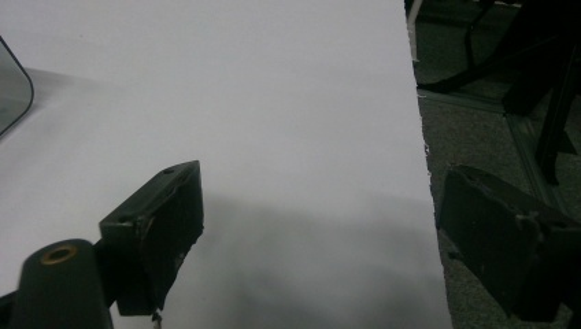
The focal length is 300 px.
### Report the depth value at the tray at (14, 88). I need it in cm.
15.1

### Please tell me the depth of the spot at pixel (422, 214) as seen from the camera. I need it in cm.
13.8

### Need to know the nearer one: the dark floor at (480, 129) or the spot at pixel (463, 306).
spot at pixel (463, 306)

### How far is the spot at pixel (32, 188) from me, looking through this camera? I need it in cm.
13.3

### How far apart are the tray at (14, 88) and the spot at pixel (89, 233) in real space, point to point? I need it in cm.
9.4

### So how far is the dark floor at (480, 129) from the spot at pixel (463, 306)? I need it in cm.
67.7

